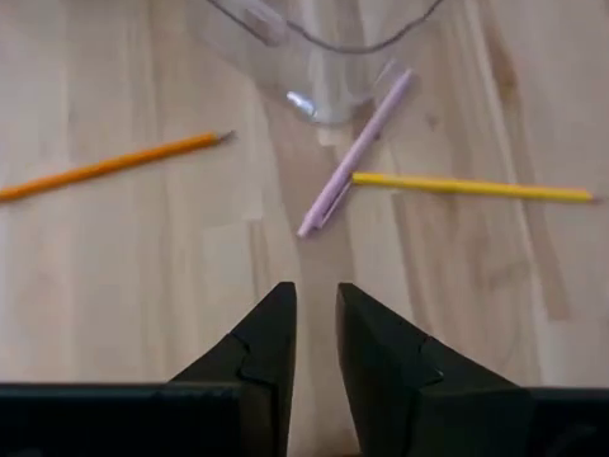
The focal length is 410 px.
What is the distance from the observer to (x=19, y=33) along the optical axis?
30.1cm

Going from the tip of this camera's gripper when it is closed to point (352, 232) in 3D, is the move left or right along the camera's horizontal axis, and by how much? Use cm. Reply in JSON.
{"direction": "right", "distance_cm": 2.7}

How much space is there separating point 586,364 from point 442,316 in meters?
0.097

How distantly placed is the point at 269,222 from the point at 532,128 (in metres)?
0.199

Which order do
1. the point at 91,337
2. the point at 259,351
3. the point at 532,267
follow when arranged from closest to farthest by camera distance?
the point at 259,351 < the point at 91,337 < the point at 532,267

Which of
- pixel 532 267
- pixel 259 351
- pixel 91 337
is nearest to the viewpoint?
pixel 259 351

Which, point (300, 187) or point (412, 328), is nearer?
point (412, 328)

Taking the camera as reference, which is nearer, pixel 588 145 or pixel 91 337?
pixel 91 337

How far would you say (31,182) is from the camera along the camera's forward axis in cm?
27.9

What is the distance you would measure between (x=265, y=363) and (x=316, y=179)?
231 mm

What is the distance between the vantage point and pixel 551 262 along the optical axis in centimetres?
28.2

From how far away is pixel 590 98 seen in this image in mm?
306

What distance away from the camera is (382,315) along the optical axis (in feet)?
0.281

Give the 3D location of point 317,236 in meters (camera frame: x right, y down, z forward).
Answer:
(0.009, 0.006, 0.280)

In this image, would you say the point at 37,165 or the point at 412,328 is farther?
the point at 37,165

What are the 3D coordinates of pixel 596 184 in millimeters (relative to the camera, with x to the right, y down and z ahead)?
(203, -30, 294)

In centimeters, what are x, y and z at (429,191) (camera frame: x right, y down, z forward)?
(8.6, -2.6, 28.9)

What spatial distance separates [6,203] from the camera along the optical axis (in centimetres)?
27.6

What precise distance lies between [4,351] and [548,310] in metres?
0.359

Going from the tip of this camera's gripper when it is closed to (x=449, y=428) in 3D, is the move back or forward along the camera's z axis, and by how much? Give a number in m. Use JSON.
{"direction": "back", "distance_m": 0.058}

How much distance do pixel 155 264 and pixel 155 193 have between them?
50 mm

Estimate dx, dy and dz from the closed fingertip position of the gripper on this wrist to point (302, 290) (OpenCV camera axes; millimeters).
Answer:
(-6, 21, 163)

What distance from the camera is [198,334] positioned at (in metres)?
0.265

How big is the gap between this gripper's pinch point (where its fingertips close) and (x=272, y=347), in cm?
4.0

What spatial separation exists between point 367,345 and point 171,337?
215mm

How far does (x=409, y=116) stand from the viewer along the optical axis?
298 mm

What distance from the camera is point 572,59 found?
12.25 inches
